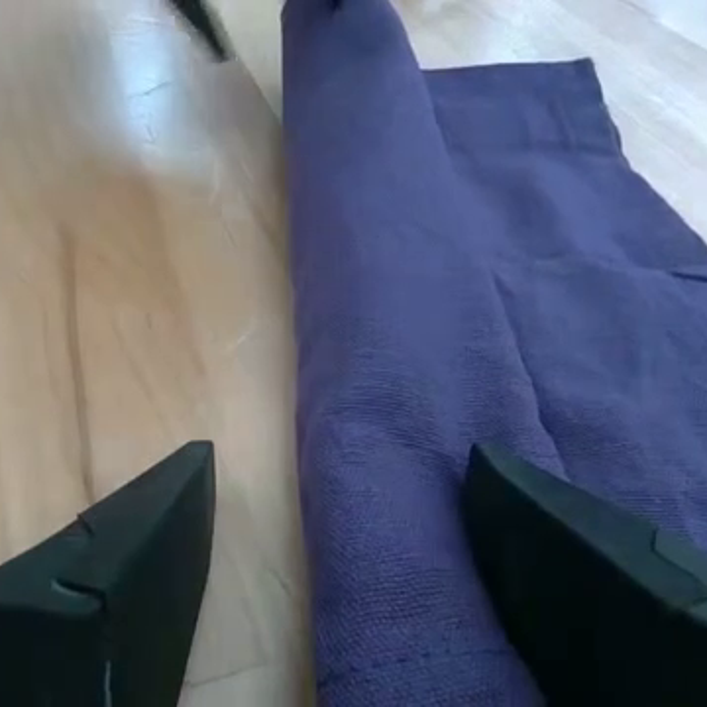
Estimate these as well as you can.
Across and up/down, how far is the roll @ (374, 374) from where the TCP is pointing?
right 0.2 inches; up 0.4 inches

What's the depth to the roll @ (374, 374)?
approximately 4.7 inches

